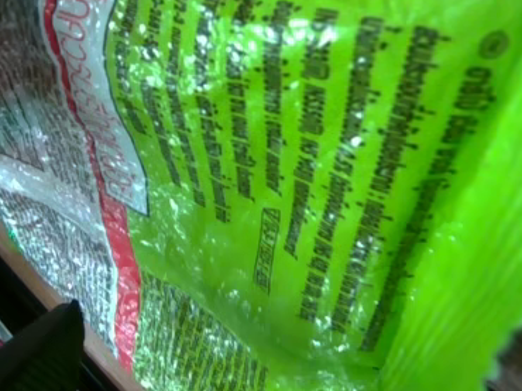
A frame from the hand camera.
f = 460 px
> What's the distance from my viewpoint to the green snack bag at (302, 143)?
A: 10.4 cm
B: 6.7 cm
B
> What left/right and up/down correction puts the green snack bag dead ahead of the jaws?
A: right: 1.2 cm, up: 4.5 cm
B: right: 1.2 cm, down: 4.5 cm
A
